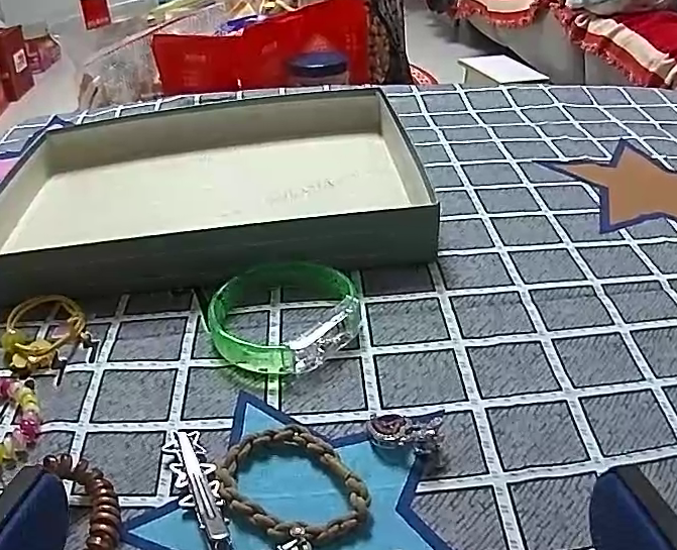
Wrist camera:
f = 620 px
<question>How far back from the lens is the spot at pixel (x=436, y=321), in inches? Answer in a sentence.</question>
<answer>The estimated depth of the spot at pixel (x=436, y=321) from the camera is 11.9 inches.</answer>
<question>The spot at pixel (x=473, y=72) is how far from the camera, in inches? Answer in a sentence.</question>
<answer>Along the camera's viewing axis, the spot at pixel (x=473, y=72) is 73.0 inches out.</answer>
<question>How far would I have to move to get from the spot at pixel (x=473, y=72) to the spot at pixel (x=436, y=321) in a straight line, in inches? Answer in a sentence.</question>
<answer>The distance of the spot at pixel (x=473, y=72) from the spot at pixel (x=436, y=321) is about 68.1 inches.</answer>
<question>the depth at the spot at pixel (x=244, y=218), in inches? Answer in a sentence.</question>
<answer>Seen from the camera, the spot at pixel (x=244, y=218) lies at a depth of 15.4 inches.</answer>
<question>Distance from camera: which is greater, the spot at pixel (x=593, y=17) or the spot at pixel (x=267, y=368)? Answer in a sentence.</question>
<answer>In this photo, of the spot at pixel (x=593, y=17) and the spot at pixel (x=267, y=368), the more distant one is the spot at pixel (x=593, y=17).</answer>
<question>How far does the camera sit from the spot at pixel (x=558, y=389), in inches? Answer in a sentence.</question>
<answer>Looking through the camera, the spot at pixel (x=558, y=389) is about 10.2 inches away.</answer>
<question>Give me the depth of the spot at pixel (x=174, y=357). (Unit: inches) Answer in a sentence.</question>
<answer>The range from the camera to the spot at pixel (x=174, y=357) is 11.5 inches.</answer>
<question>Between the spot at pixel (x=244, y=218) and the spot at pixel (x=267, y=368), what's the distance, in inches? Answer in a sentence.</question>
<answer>The distance from the spot at pixel (x=244, y=218) to the spot at pixel (x=267, y=368) is 5.6 inches.</answer>
